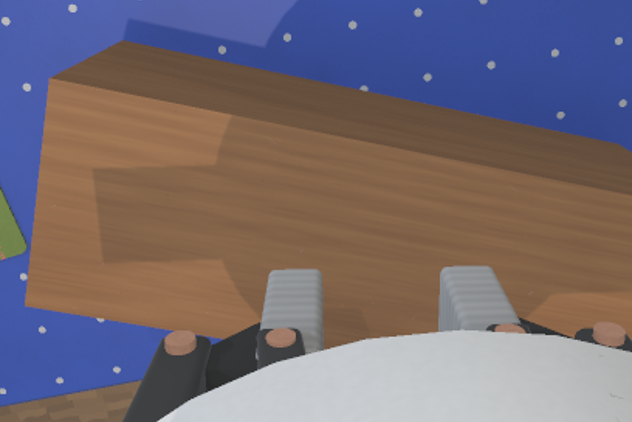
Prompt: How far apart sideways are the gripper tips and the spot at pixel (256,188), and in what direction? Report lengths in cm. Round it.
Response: 3 centimetres left

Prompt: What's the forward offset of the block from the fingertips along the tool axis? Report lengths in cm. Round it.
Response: 4 centimetres

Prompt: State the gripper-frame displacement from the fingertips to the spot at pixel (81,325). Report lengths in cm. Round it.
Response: 10 centimetres left, 6 centimetres down, 10 centimetres forward

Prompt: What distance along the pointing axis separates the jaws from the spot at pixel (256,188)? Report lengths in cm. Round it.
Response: 4 centimetres

